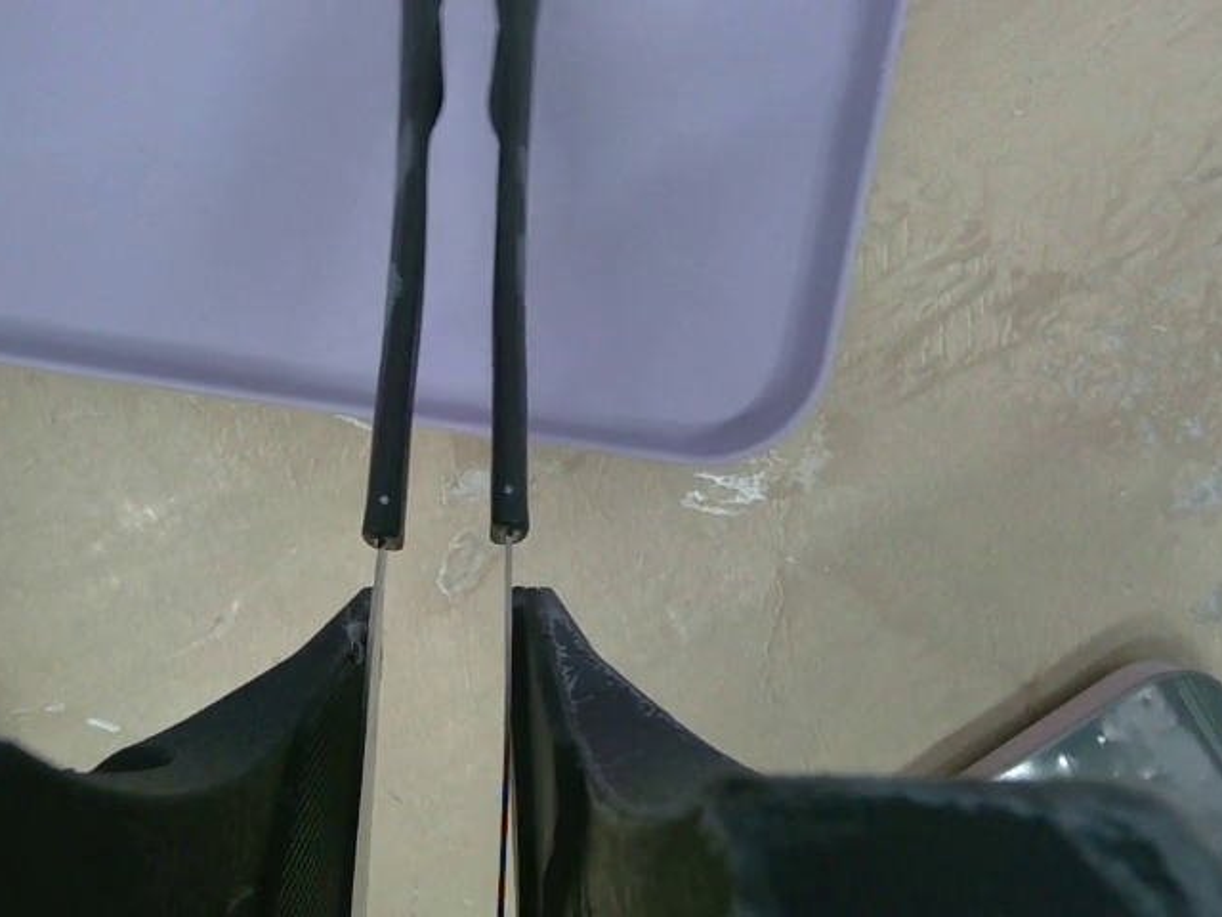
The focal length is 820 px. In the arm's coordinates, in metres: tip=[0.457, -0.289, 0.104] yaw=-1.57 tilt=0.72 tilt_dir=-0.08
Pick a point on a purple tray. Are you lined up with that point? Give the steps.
Purple tray: pixel (41, 182)
Where the gripper would land, going straight down: (456, 520)
Error right in the image ≈ -0.105 m
Error up in the image ≈ 0.089 m
Image right, in the arm's axes = (cos(yaw), sin(yaw)) = (cos(-1.57), sin(-1.57)) = (0.001, -1.000)
Image up, in the arm's axes = (-sin(yaw), cos(yaw)) = (1.000, 0.001)
Move = error right × image right + error up × image up = -0.105 × (0.001, -1.000) + 0.089 × (1.000, 0.001) = (0.089, 0.105) m
Goal = tip + move = (0.457, -0.289) + (0.089, 0.105) = (0.546, -0.184) m
Distance to move = √(0.089² + 0.105²) = 0.138 m
Lined up (within 0.02 m)? 0.138 ≥ 0.02, so no
